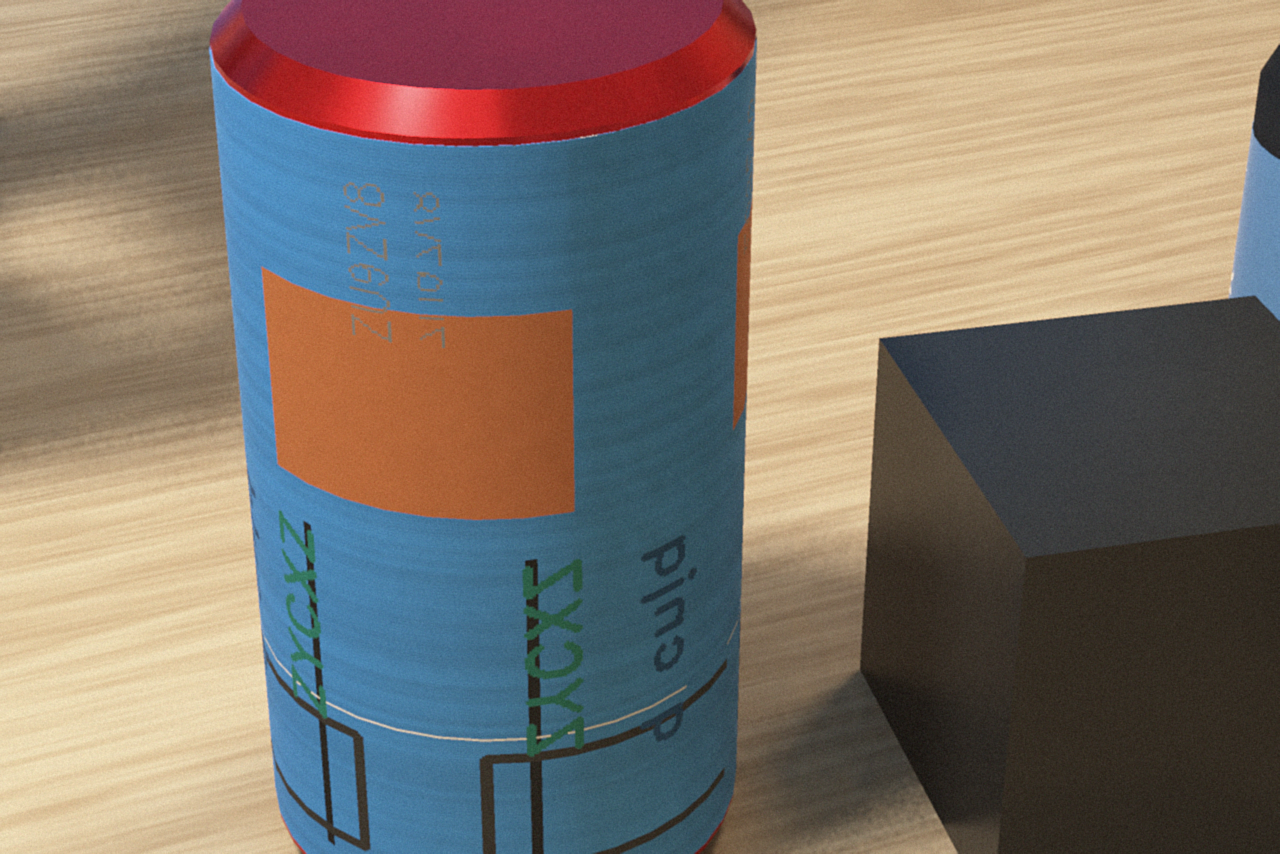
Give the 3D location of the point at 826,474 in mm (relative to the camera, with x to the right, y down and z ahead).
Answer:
(33, 8, 442)

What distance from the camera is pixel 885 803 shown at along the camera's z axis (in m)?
0.364

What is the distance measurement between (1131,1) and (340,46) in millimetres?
389

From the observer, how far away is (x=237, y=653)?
15.57 inches

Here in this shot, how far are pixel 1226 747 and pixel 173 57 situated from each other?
1.161 feet

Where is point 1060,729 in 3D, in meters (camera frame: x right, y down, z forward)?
(0.055, 0.040, 0.329)

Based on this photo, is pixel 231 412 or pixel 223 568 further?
pixel 231 412

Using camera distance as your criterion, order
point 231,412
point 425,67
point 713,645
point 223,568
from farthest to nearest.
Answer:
point 231,412 → point 223,568 → point 713,645 → point 425,67

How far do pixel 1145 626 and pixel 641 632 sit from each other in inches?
2.56

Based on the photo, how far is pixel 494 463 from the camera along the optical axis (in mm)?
299

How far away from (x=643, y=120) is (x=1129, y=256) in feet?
0.829

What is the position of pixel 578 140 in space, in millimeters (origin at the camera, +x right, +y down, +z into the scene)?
(-7, -32, 280)

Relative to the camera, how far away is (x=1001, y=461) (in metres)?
0.333

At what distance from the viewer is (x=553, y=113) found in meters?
0.279

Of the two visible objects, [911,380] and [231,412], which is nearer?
[911,380]

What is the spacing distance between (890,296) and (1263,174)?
0.091m

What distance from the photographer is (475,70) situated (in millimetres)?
284

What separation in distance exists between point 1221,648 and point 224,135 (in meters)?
0.143

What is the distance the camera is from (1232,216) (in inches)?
20.94

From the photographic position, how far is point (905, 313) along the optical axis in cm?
49.4

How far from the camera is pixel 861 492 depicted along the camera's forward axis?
1.434 ft

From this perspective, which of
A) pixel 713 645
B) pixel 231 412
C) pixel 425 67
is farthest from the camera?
pixel 231 412

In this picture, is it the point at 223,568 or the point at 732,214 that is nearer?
the point at 732,214
